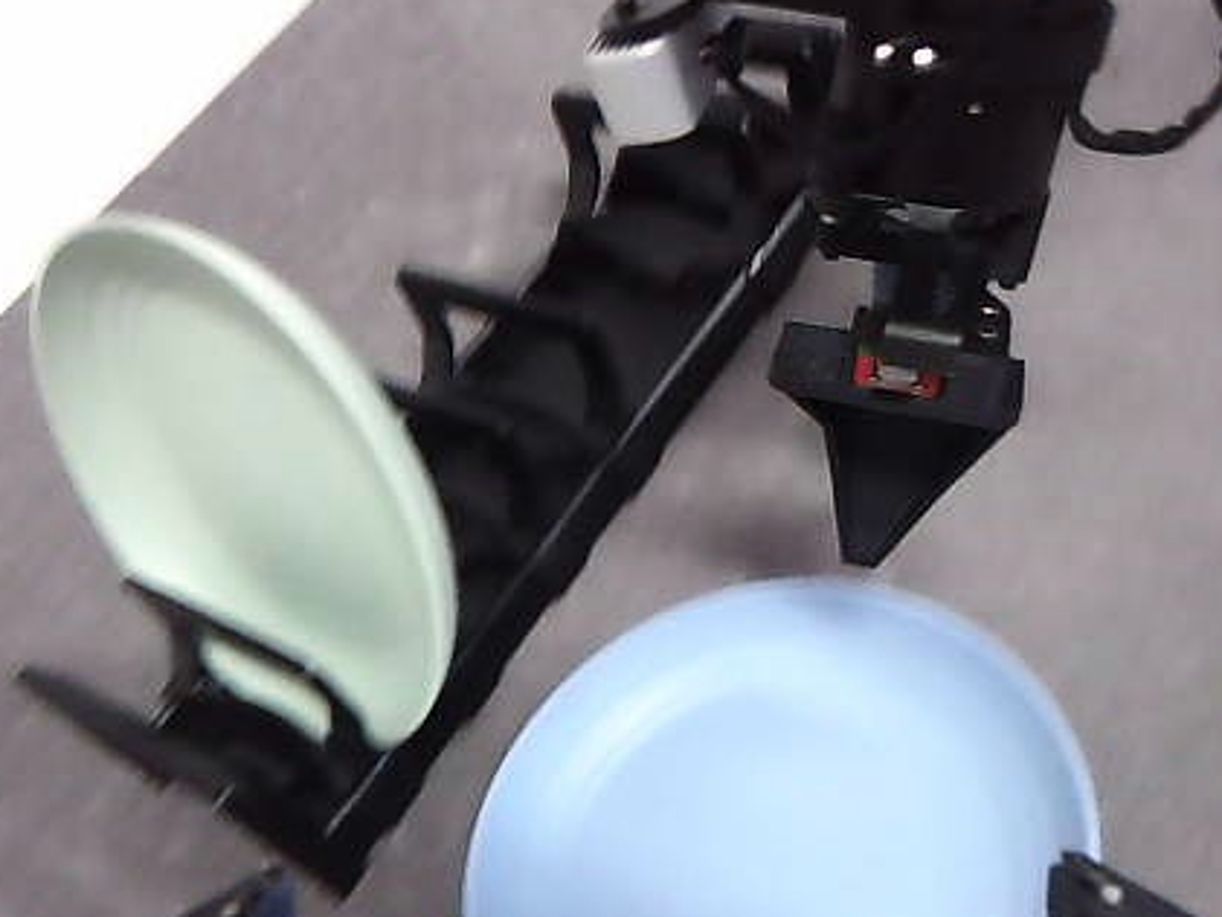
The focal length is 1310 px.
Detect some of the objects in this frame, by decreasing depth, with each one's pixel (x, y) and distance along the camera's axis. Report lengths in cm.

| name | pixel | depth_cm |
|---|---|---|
| black dish rack | [535, 413] | 54.2 |
| pale green plate | [222, 442] | 47.9 |

